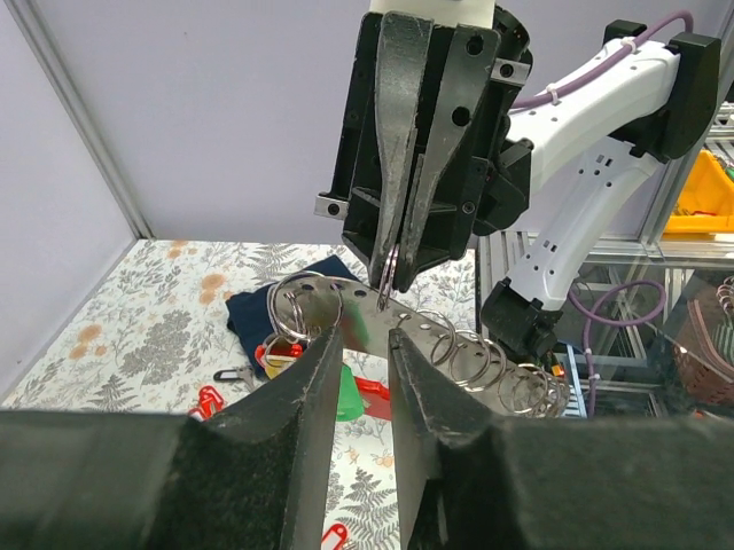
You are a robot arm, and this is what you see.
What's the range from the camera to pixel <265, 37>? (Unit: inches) around 26.9 in
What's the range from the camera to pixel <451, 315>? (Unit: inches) around 28.3 in
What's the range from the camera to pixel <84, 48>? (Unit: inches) around 29.0 in
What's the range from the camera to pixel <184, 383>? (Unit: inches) around 26.3 in
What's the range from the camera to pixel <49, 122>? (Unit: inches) around 30.1 in
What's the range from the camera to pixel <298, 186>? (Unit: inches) around 33.7 in
